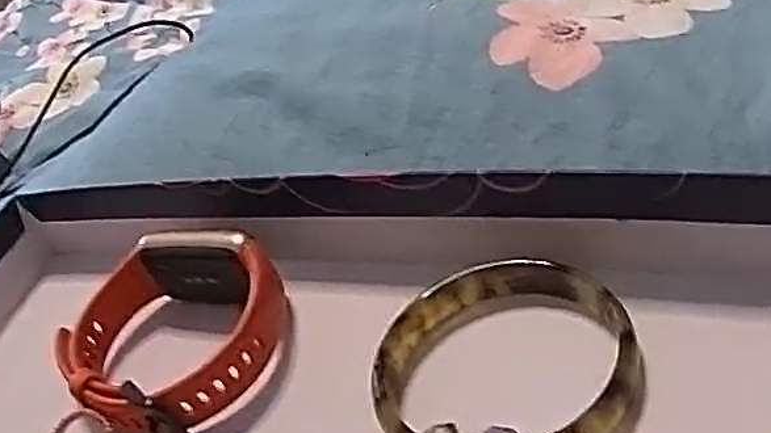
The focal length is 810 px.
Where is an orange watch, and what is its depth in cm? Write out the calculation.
Location: (218, 268)
Edges: (100, 419), (258, 245)
Apparent size = √((258 - 100)² + (419 - 245)²) = 235 px
Real size ≈ 6.3 cm
Distance from the camera = focal length × real size / apparent size = 810 × 6.3 / 235 = 21.7 cm
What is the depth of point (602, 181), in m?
0.186
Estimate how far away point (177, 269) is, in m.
0.227
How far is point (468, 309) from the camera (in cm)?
20.4
